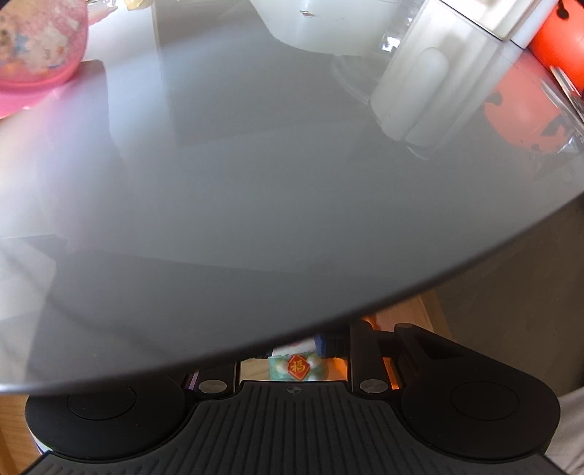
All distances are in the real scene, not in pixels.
distance from point (417, 443) to point (370, 381) is roughly 2.4 centimetres
Point (370, 381) lies at roughly 6.2 centimetres from the camera.
The actual distance between point (107, 402) and point (258, 431) is close to 3.7 centimetres.
The depth of point (258, 431) is 4.7 centimetres.
The estimated distance from point (115, 433) to point (210, 409) is 2.4 centimetres.
Point (115, 433) appears at a camera distance of 3.8 centimetres.
